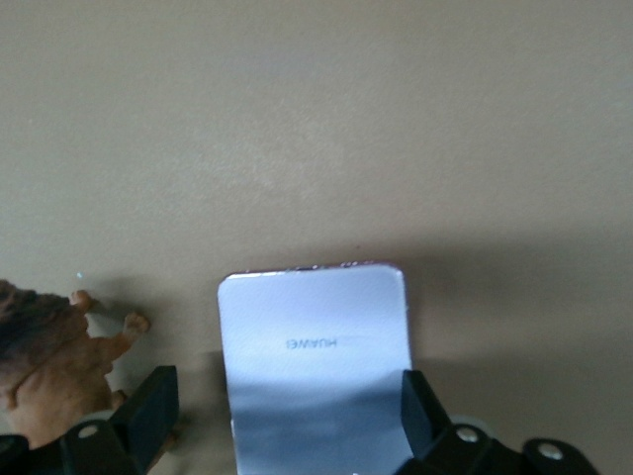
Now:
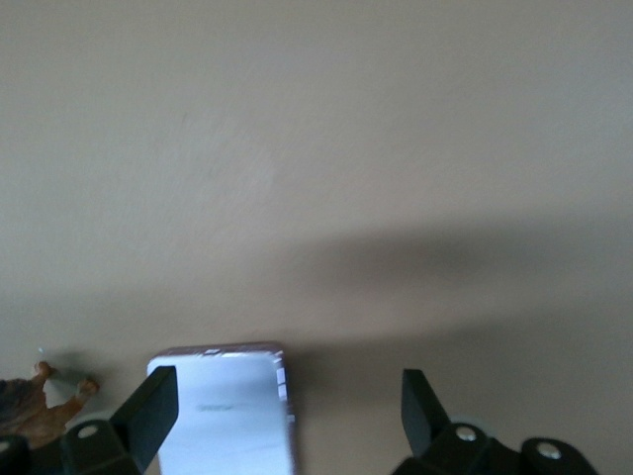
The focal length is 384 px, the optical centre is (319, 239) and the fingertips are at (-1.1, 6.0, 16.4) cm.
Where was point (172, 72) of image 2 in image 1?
out of view
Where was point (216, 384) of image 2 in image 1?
[314, 309]
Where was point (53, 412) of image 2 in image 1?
[97, 343]
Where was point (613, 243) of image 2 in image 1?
out of view
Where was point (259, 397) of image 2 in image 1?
[378, 325]
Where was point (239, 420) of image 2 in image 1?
[348, 359]
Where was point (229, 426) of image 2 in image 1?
[333, 367]
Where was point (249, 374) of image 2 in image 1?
[363, 294]
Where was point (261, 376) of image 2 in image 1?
[380, 296]
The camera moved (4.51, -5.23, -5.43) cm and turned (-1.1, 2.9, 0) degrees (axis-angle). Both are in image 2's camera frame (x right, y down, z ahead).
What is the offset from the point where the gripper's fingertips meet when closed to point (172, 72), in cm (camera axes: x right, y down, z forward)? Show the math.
Match in image 1: out of view, so can't triangulate
Depth ~ 20.6 cm
Right of the camera = (x - centre x) * depth / focal length = (172 - 319) * 20.6 / 384 = -7.9 cm
Down from the camera = (y - centre y) * depth / focal length = (72 - 239) * 20.6 / 384 = -9.0 cm
From the fingertips = (right, down, depth) - fingertips = (-7.9, -9.0, 20.6) - (-1.1, 6.0, 16.4) = (-6.8, -15.0, 4.2) cm
Is that point where the fingertips would close? no
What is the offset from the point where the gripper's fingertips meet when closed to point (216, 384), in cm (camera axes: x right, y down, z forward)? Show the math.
Match in image 1: (314, 309)
Lens distortion: small
Corrected for the turn = (314, 309) rotated by (1.1, -2.9, 0) degrees = (295, 302)
Shift in y = 302 - 384 = -82 px
Pixels from centre = 302 - 239 = 63 px
Depth = (focal length * move down - pixels from centre * move ahead) / shift = (384 * (-5.23) - 63 * (-5.43)) / (-82) = (-2008.32 - (-342.09)) / (-82) = -1666.23 / (-82) = 20.3 cm
Right of the camera = (x - centre x) * depth / focal length = (216 - 319) * 20.3 / 384 = -5.4 cm
Down from the camera = (y - centre y) * depth / focal length = (384 - 239) * 20.3 / 384 = 7.7 cm
From the fingertips = (right, down, depth) - fingertips = (-5.4, 7.7, 20.3) - (-1.1, 6.0, 16.4) = (-4.3, 1.7, 3.9) cm
Is that point where the fingertips would close? no
